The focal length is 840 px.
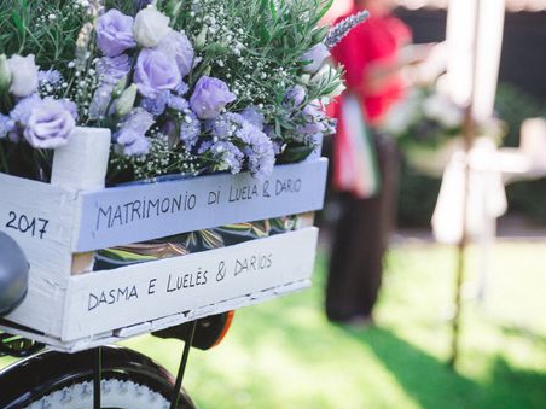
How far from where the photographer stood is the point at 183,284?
157 cm

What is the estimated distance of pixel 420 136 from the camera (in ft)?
16.7

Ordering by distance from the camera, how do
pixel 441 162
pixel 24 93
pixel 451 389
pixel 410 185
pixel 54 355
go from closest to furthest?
pixel 24 93 < pixel 54 355 < pixel 451 389 < pixel 441 162 < pixel 410 185

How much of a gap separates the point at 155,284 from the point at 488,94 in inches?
153

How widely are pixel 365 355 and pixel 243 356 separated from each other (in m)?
0.66

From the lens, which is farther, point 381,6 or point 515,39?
point 515,39

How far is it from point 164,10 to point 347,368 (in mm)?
3120

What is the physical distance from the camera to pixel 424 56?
5.02m

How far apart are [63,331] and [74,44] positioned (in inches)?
19.6

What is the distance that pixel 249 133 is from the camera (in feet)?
5.10

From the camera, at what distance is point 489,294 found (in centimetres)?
601

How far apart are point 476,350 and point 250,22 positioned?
3.55 metres

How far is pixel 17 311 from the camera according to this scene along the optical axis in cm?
141

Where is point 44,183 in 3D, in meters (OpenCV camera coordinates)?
(-0.38, -0.03, 1.38)

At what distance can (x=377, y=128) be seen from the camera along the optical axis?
498cm

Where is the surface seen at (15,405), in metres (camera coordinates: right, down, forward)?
(-0.46, 0.36, 1.50)

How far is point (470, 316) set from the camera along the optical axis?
5390 mm

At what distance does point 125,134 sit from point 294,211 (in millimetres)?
553

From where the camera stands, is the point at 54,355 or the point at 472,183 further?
the point at 472,183

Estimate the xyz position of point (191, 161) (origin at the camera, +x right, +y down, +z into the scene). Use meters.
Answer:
(-0.15, -0.08, 1.56)

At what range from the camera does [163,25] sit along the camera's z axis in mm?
1382

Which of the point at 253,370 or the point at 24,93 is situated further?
the point at 253,370

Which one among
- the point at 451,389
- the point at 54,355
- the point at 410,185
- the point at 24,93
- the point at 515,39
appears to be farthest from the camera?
the point at 515,39
